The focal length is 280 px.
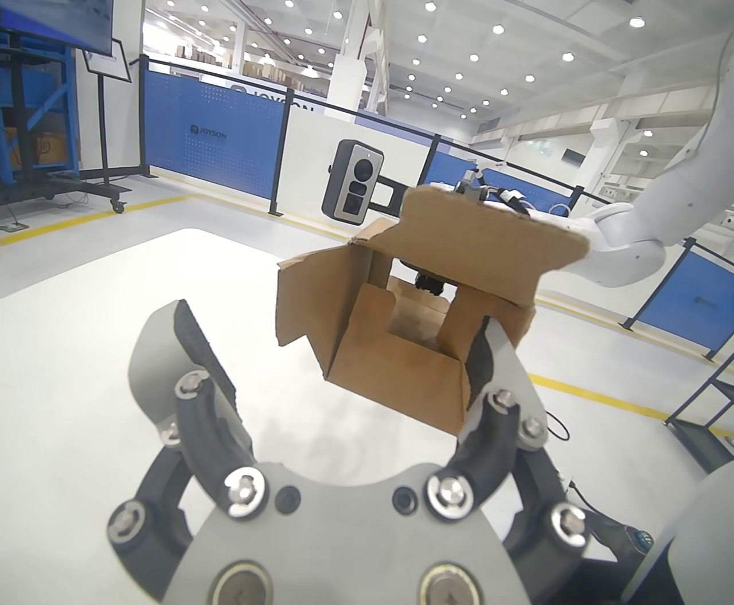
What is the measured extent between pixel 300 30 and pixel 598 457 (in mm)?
6508

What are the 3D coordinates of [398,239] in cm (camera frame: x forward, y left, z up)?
(9.9, -1.7, 2.5)

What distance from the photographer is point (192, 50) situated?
3.634 meters

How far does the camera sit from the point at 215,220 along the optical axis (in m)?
2.403

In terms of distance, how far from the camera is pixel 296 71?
465.5 centimetres

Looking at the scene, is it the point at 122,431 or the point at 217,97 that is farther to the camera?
the point at 217,97

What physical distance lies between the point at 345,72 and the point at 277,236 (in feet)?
9.738

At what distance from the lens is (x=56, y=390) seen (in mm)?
235

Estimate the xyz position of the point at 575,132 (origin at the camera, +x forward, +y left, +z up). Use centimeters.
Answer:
(447.4, -392.1, 305.1)

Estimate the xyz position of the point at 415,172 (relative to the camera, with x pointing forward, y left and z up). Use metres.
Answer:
(2.625, -0.628, 1.311)

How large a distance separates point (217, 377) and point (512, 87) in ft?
23.054

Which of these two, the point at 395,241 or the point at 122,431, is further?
the point at 122,431

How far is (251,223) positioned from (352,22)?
344.0 cm

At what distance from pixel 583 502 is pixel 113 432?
147.0 cm

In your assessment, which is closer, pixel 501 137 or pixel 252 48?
pixel 252 48

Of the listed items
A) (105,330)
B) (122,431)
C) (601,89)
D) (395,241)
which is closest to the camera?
(395,241)

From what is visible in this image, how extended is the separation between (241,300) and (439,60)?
6569mm

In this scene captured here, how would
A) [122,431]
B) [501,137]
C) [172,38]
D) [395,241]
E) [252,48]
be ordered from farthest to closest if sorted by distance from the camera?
1. [501,137]
2. [252,48]
3. [172,38]
4. [122,431]
5. [395,241]

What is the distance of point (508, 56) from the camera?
13.527ft

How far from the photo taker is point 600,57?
11.122 ft

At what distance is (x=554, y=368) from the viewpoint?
183.4cm

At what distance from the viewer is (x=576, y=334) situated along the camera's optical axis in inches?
95.54

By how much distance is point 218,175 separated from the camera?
9.607ft
